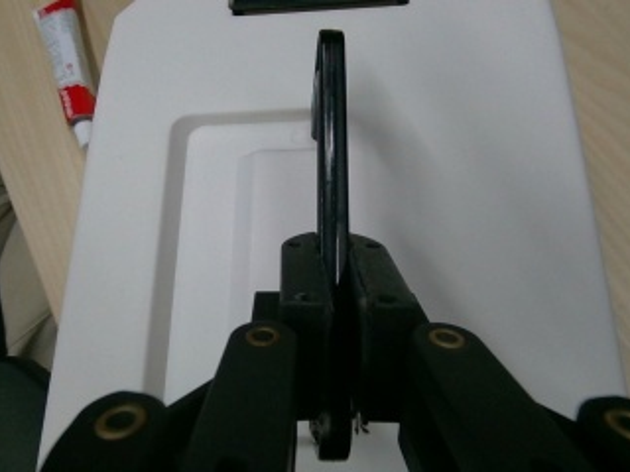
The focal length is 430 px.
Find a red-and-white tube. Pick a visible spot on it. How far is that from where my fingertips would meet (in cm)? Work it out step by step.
Where the fingertips would meet: pixel (320, 268), depth ≈ 11.2 cm
Red-and-white tube: pixel (56, 18), depth ≈ 29.9 cm
Forward = object depth − fingertip depth = 29.9 − 11.2 = 18.7 cm
Right of the fingertips ≈ -17.1 cm
Down from the fingertips ≈ -16.3 cm
Straight-line distance = √(forward² + right² + down²) = √(18.7² + (-17.1)² + (-16.3)²) = 30.1 cm
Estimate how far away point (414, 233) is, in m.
0.14
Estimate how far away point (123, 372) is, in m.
0.13
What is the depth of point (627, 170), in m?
0.24
